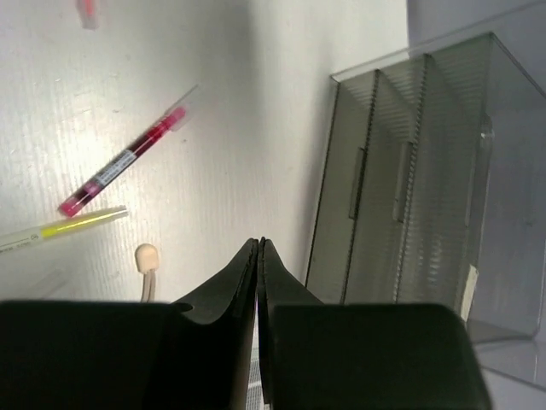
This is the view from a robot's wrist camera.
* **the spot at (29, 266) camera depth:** 0.205 m
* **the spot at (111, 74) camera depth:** 0.231 m
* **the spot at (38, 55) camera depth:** 0.205 m
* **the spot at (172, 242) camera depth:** 0.263 m
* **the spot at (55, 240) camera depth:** 0.213 m
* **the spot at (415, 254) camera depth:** 0.267 m
